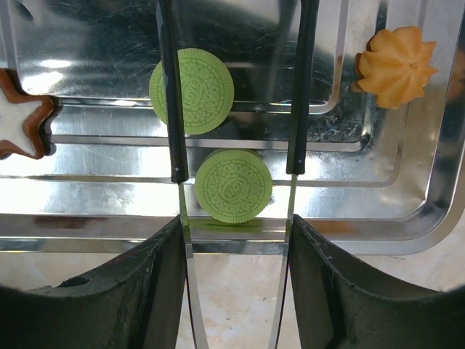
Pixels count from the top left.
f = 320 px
1. Were this image turned on its side counterclockwise, would the orange swirl cake seen at [395, 66] be shown below or above the star cake seen at [1, 123]?
above
2. Laying a cloth over one half of the frame, right or left, which half leaves the orange swirl cake seen at [395, 66] uncovered?
left
3. For someone being photographed and looking back at this camera, is the star cake seen at [1, 123] on their right or left?
right
